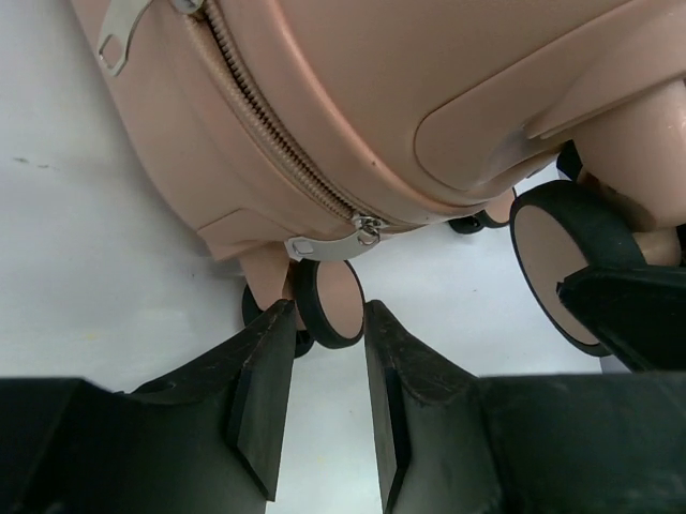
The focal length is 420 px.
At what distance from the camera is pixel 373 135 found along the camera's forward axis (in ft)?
0.37

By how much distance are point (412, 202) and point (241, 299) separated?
14.0 cm

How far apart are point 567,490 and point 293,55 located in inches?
4.02

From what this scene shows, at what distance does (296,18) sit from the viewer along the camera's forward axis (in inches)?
3.89

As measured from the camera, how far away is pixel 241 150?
12.8 centimetres

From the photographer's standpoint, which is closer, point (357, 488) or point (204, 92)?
point (204, 92)

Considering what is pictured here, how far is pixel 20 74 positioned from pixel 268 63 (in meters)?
0.15

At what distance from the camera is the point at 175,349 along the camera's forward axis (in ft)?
0.67

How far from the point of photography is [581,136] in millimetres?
102

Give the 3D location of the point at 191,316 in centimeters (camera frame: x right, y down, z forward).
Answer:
(-7.8, 2.7, 21.2)

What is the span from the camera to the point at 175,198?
0.17m

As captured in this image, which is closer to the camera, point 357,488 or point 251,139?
point 251,139

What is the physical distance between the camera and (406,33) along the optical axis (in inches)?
3.66

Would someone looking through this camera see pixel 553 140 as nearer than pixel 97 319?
Yes

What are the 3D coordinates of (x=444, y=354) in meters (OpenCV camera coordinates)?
(0.084, 0.078, 0.357)

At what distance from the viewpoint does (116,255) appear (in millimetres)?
193

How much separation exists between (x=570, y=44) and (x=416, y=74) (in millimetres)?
32

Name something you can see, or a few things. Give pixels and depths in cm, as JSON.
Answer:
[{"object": "corner wheel", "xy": [333, 303], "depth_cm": 19.3}]
